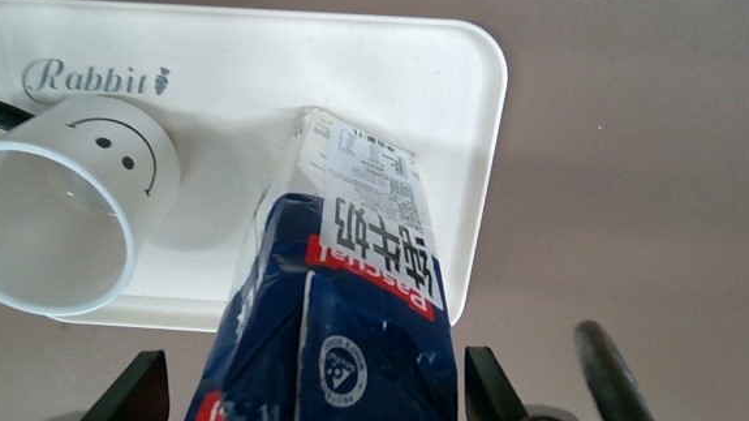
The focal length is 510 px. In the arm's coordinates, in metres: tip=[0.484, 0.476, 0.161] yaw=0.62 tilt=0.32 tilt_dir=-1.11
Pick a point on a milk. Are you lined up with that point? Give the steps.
Milk: at (340, 329)
Going straight down, the gripper lands at: (342, 161)
Offset right in the picture ≈ 0.008 m
Offset up in the picture ≈ 0.024 m (as if seen from straight overhead; perspective puts the point's pixel below the landing spot)
Picture right, in the arm's axes = (cos(yaw), sin(yaw)) = (cos(0.62), sin(0.62)) = (0.814, 0.581)
Picture up, in the arm's axes = (-sin(yaw), cos(yaw)) = (-0.581, 0.814)
Move = offset right × picture right + offset up × picture up = 0.008 × (0.814, 0.581) + 0.024 × (-0.581, 0.814) = (-0.007, 0.024) m
New position = tip + move = (0.484, 0.476) + (-0.007, 0.024) = (0.477, 0.500) m
Distance to move = √((-0.007)² + 0.024²) = 0.025 m
Lined up (within 0.02 m)? 0.025 ≥ 0.02, so no
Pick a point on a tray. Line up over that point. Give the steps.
Tray: at (322, 54)
Going straight down, the gripper lands at: (342, 161)
Offset right in the picture ≈ -0.010 m
Offset up in the picture ≈ 0.066 m
Picture right, in the arm's axes = (cos(yaw), sin(yaw)) = (cos(0.62), sin(0.62)) = (0.814, 0.581)
Picture up, in the arm's axes = (-sin(yaw), cos(yaw)) = (-0.581, 0.814)
Move = offset right × picture right + offset up × picture up = -0.010 × (0.814, 0.581) + 0.066 × (-0.581, 0.814) = (-0.046, 0.048) m
New position = tip + move = (0.484, 0.476) + (-0.046, 0.048) = (0.438, 0.524) m
Distance to move = √((-0.046)² + 0.048²) = 0.066 m
Lined up already (within 0.02 m)? 0.066 ≥ 0.02, so no
